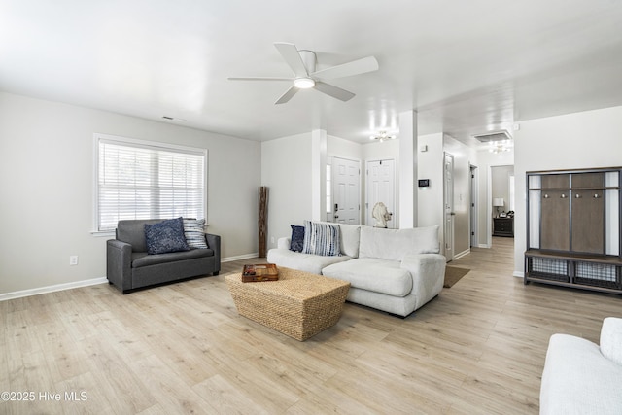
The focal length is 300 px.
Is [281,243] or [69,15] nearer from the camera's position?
[69,15]

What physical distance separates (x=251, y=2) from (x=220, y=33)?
46 centimetres

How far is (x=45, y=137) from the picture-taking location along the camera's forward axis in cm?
388

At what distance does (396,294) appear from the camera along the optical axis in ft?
9.58

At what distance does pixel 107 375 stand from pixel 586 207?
18.8 ft

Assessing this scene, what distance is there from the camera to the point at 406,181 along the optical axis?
167 inches

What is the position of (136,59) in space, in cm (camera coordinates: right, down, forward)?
(-160, -136, 276)

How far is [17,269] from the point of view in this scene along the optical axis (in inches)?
146

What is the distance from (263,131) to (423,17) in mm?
3857

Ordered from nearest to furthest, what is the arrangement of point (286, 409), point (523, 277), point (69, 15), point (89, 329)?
point (286, 409), point (69, 15), point (89, 329), point (523, 277)

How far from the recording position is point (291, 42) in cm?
241

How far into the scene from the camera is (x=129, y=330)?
9.04ft

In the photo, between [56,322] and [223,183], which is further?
[223,183]

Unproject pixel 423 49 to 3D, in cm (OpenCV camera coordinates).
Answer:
(95, -134, 254)

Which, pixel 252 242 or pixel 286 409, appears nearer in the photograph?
pixel 286 409

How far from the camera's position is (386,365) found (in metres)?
2.18

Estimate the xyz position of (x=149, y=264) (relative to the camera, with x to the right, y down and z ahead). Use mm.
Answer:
(-2136, 757, 3967)

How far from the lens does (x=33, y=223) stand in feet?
12.5

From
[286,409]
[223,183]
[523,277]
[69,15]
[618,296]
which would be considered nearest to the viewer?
[286,409]

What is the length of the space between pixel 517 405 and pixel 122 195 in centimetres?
513

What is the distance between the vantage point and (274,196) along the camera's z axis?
6.32 m

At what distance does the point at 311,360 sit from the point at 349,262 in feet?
4.81

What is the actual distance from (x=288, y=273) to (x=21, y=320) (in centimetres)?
267
